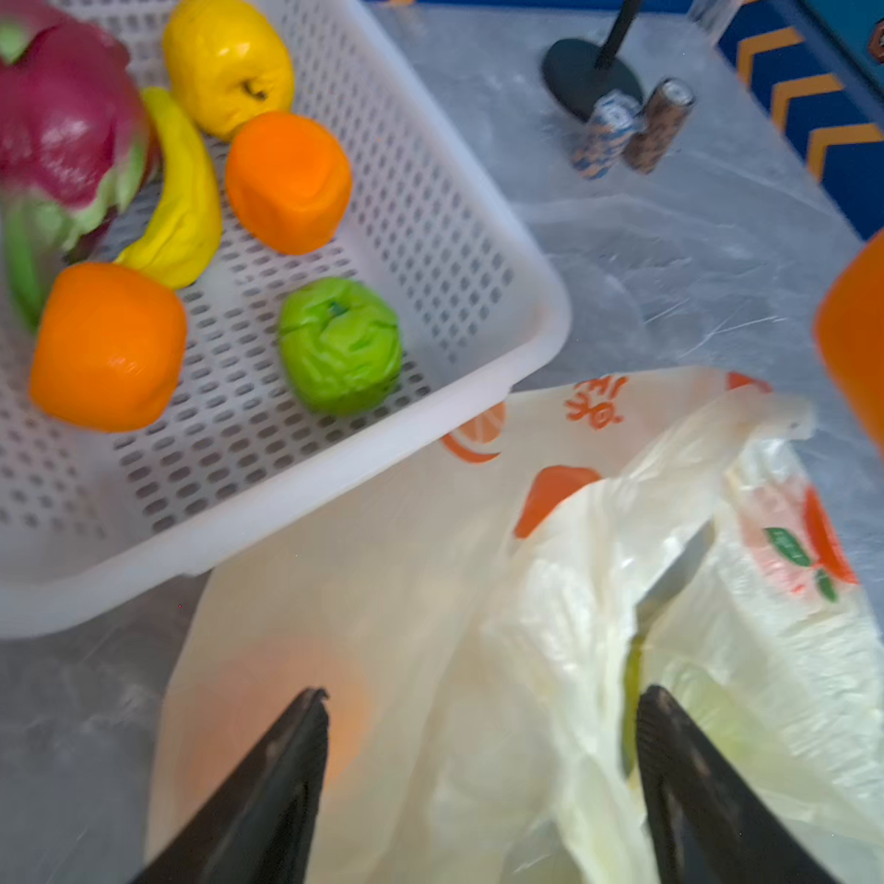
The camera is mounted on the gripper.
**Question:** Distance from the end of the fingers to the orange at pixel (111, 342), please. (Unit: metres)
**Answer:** I'd put it at 0.22 m.

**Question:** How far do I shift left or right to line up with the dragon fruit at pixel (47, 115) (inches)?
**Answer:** Should be 8 in left.

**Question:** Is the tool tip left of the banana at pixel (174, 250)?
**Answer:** nope

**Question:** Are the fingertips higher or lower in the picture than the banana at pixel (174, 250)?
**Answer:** The fingertips are lower in the picture.

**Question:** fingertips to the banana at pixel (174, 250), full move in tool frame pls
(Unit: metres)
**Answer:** It's 0.17 m left, 0.05 m up and 0.23 m forward.

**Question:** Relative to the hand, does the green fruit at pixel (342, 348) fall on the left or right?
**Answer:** I'm going with left.

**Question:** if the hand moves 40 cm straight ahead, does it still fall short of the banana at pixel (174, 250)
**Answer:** nope

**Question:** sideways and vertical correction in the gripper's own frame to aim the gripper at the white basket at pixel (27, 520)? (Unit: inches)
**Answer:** Go 7 in left and 1 in down.

